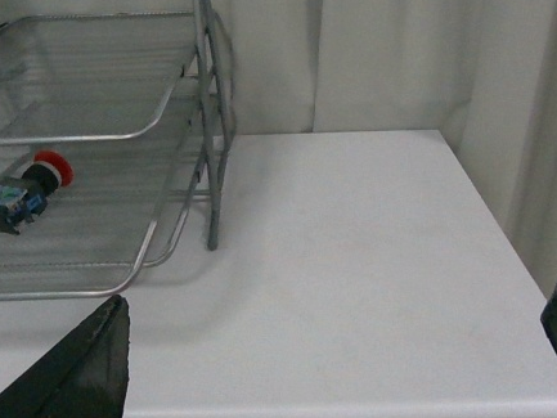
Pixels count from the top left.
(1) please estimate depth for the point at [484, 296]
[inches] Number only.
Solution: 18.8
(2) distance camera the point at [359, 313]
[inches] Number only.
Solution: 18.3
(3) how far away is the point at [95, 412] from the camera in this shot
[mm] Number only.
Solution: 86
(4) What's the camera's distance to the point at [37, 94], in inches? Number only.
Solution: 27.4
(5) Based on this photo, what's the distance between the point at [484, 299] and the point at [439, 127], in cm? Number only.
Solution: 35.9
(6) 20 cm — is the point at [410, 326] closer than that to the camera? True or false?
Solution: false
